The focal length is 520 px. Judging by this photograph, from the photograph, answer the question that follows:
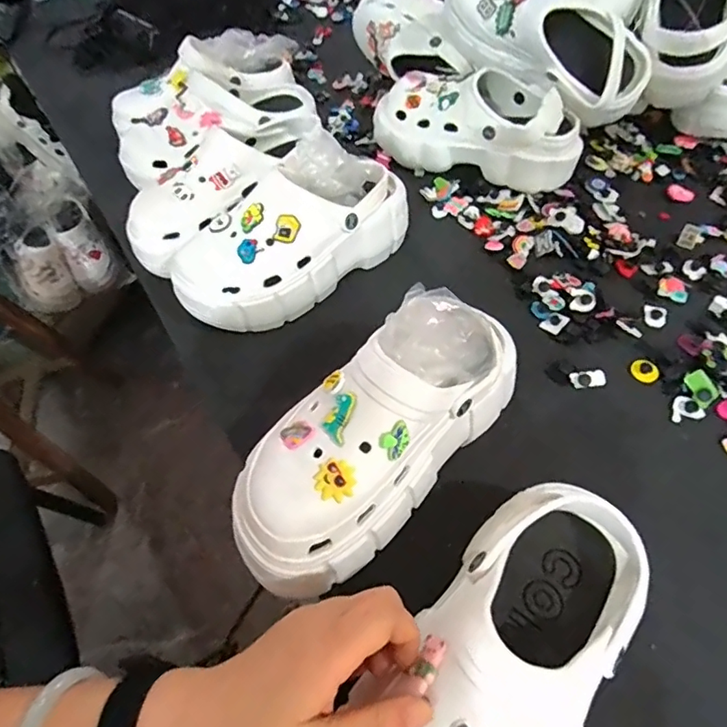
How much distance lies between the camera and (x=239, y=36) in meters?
0.676

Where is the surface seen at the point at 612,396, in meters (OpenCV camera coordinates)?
(0.228, 0.031, 0.476)

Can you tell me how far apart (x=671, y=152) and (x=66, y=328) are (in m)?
1.351

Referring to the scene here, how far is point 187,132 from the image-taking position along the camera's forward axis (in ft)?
2.053

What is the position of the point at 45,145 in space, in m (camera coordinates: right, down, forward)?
(-0.757, -0.521, 1.238)

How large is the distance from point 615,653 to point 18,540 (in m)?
0.857

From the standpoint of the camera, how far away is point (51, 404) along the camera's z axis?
52.74 inches

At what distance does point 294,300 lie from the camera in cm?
52.0

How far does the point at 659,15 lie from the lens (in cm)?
59.7

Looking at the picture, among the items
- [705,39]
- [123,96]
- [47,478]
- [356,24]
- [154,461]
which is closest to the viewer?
[705,39]

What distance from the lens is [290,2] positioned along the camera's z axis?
1018 millimetres

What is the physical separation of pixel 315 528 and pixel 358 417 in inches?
3.01

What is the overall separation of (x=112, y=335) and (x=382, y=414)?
1256 mm

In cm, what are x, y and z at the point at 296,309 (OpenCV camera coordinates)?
(-6.8, -5.5, 53.1)

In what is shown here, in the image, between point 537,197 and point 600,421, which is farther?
point 537,197

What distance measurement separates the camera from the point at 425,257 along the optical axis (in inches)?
23.33

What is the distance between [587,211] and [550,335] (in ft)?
0.629

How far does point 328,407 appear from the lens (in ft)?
1.186

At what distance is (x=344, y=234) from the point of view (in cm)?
52.0

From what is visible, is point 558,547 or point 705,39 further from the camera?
point 705,39

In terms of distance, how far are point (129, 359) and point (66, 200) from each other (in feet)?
1.396

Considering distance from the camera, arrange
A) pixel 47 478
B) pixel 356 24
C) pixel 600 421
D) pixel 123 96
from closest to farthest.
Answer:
pixel 600 421 → pixel 123 96 → pixel 356 24 → pixel 47 478

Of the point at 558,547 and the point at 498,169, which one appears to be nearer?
the point at 558,547
